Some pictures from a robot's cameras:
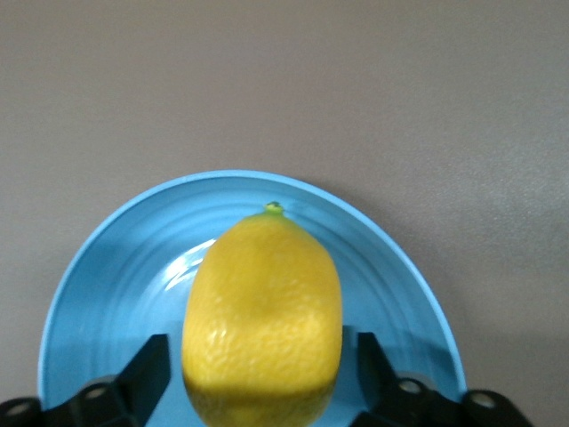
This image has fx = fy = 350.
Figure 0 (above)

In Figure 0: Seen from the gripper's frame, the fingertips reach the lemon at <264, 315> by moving 3 millimetres right, 32 millimetres up and 47 millimetres back.
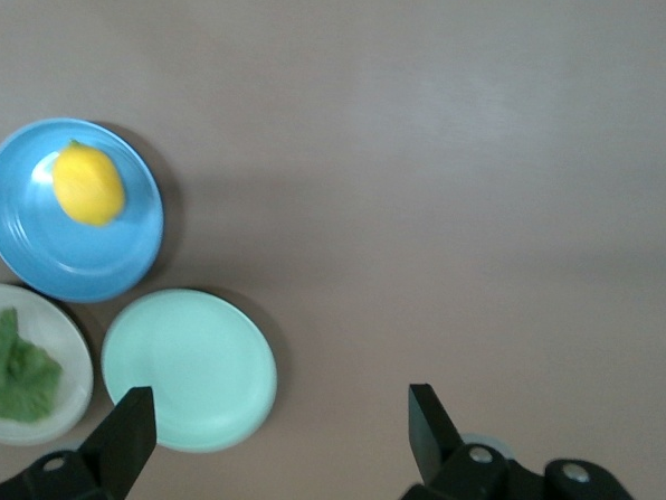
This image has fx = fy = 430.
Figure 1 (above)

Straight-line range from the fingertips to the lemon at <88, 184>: 351 millimetres.
